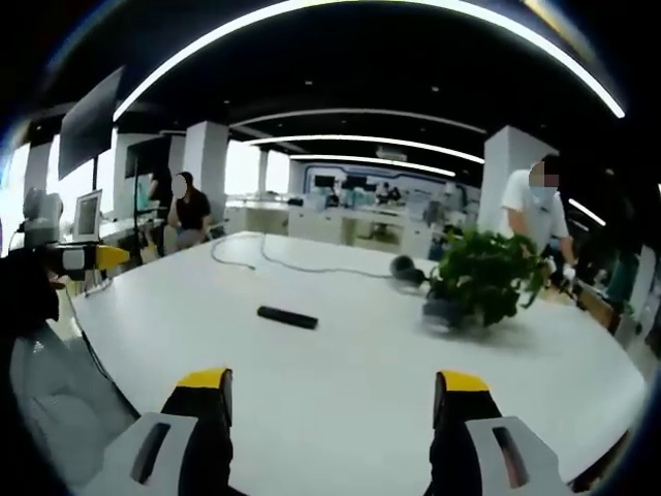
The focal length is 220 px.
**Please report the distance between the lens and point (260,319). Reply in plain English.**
Around 48.3 cm.

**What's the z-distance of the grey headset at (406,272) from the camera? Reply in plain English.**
Roughly 69.1 cm from the viewpoint.

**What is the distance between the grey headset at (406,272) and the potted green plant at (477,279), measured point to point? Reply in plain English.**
About 26.2 cm apart.

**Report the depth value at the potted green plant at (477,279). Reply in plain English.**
The depth is 45.7 cm.

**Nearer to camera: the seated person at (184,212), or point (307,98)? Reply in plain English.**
Closer: the seated person at (184,212)

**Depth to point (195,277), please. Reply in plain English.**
Estimated at 64.8 cm.

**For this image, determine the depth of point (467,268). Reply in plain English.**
It's roughly 47.9 cm from the lens.

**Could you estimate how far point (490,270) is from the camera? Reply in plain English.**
That's 43.5 cm.

